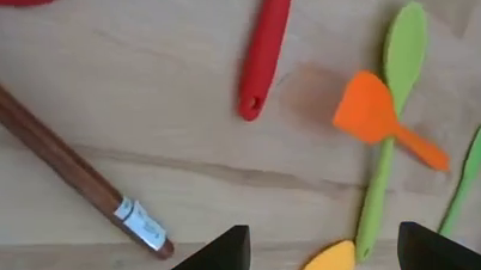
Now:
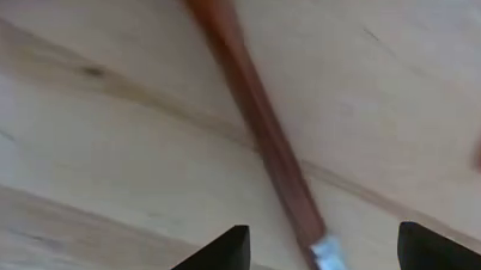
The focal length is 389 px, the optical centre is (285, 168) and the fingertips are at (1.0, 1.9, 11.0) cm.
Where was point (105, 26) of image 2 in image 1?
out of view
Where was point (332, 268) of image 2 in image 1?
[142, 226]
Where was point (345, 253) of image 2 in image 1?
[150, 211]
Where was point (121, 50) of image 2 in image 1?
out of view
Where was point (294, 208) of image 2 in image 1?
[80, 184]
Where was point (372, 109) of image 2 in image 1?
[126, 90]
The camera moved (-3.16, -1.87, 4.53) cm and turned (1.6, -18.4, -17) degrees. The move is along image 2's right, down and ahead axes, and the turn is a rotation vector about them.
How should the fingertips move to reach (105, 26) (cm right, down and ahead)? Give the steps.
In image 1: out of view, so can't triangulate
Depth ≈ 10.3 cm
Right of the camera = (x − centre x) × depth / focal length = (105 − 285) × 10.3 / 389 = -4.8 cm
Down from the camera = (y − centre y) × depth / focal length = (26 − 168) × 10.3 / 389 = -3.8 cm
From the fingertips = (right, down, depth) − fingertips = (-4.8, -3.8, 10.3) − (1.0, 1.9, 11.0) = (-5.8, -5.7, -0.7) cm
If I closed now, would that point be between the fingertips? no
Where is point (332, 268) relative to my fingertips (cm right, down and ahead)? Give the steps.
In image 1: (142, 226)
Lens distortion: small
With the camera's turn undone = (142, 226) rotated by (-1.6, 18.4, 17) degrees = (260, 209)
Disparity in x = 260 − 332 = -72 px
Pixels from centre = 260 − 285 = -25 px
Depth = (focal length × move right − pixels from centre × move ahead) / disparity = (389 × (-3.16) − (-25) × 4.53) / (-72) = (-1229.24 − (-113.25)) / (-72) = -1115.99 / (-72) = 15.5 cm
Right of the camera = (x − centre x) × depth / focal length = (332 − 285) × 15.5 / 389 = 1.9 cm
Down from the camera = (y − centre y) × depth / focal length = (268 − 168) × 15.5 / 389 = 4.0 cm
From the fingertips = (right, down, depth) − fingertips = (1.9, 4.0, 15.5) − (1.0, 1.9, 11.0) = (0.9, 2.1, 4.5) cm
If I closed now, would that point be between the fingertips? no
